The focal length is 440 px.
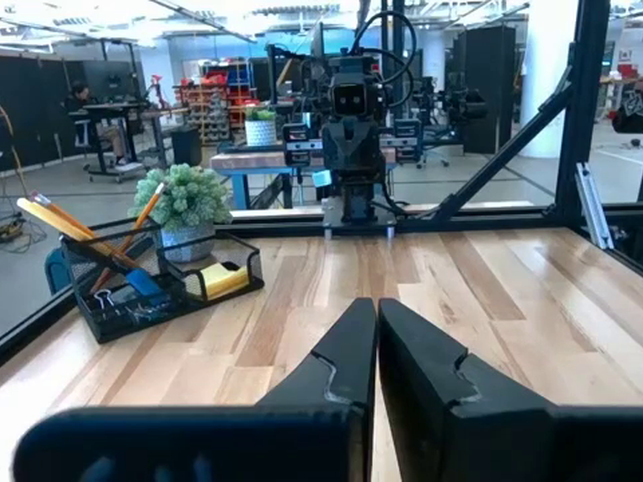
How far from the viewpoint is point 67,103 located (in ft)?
15.26

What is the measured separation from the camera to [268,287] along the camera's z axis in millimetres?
593

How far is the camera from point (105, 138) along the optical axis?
4606 millimetres

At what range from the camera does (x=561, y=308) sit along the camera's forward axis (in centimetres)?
48.3

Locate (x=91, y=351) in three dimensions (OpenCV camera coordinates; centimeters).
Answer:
(-24.2, 11.7, 46.8)

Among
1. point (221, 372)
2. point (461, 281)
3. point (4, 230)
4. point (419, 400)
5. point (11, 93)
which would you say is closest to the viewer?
point (419, 400)

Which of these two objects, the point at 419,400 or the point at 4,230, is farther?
the point at 4,230

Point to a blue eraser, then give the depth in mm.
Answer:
(142,284), 532 mm

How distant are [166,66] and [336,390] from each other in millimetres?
5049

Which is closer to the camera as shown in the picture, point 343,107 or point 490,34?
point 343,107

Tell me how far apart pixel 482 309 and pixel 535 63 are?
434.3cm

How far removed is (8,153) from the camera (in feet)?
13.52

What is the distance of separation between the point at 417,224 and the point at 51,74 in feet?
16.43

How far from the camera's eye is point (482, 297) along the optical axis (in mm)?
521

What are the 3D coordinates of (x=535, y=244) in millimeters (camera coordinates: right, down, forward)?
(345, 6, 680)

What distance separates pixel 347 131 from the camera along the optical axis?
25.13 inches

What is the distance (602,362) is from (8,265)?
3.77 metres

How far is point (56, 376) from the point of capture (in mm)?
430
